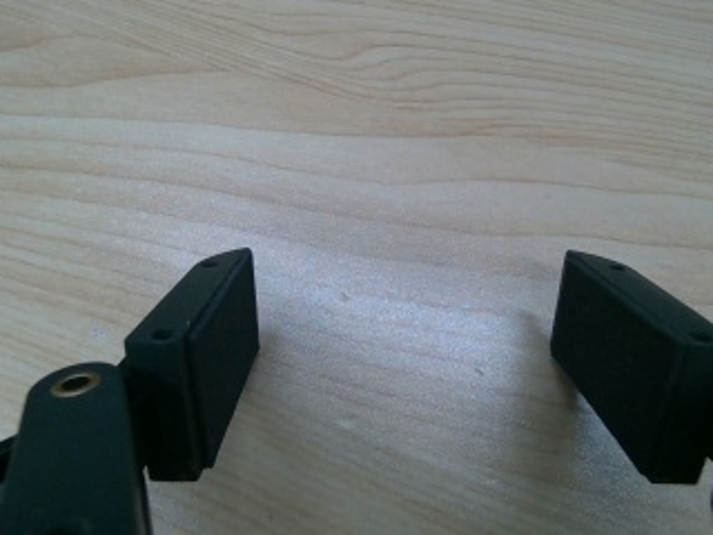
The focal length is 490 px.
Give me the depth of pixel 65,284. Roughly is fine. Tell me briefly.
11 cm from the camera.
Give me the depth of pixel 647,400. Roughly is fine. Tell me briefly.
7 cm from the camera.
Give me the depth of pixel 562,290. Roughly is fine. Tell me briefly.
9 cm from the camera.
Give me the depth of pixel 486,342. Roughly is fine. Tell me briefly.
11 cm from the camera.
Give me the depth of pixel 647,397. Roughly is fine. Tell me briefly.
7 cm from the camera.
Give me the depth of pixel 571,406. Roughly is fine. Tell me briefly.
10 cm from the camera.
